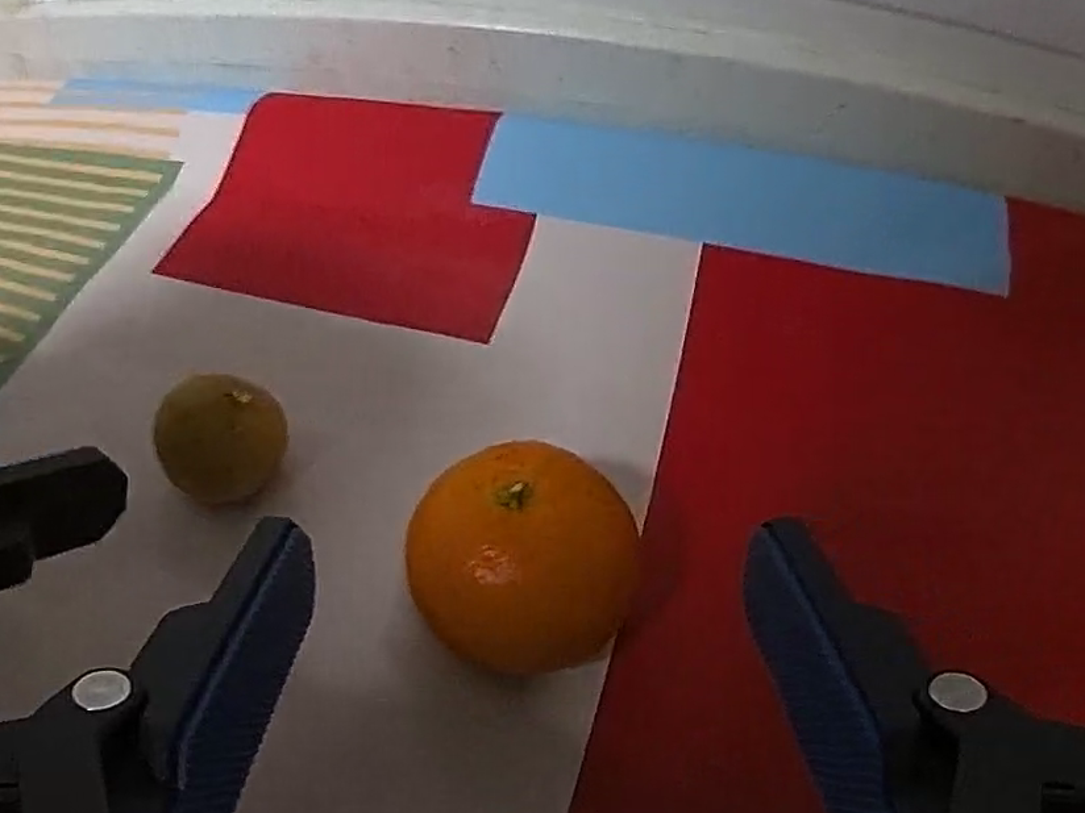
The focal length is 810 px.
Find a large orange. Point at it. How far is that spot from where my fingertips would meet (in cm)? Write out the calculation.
Where the fingertips would meet: at (534, 532), depth ≈ 12.9 cm
Large orange: at (519, 541), depth ≈ 12.6 cm
Ahead = object depth − fingertip depth = 12.6 − 12.9 = -0.3 cm
Right of the fingertips ≈ -0.2 cm
Down from the fingertips ≈ 0.1 cm
Distance = √(ahead² + right² + down²) = √((-0.3)² + (-0.2)² + 0.1²) = 0.4 cm
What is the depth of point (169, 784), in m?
0.063
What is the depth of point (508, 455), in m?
0.140
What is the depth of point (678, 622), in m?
0.147
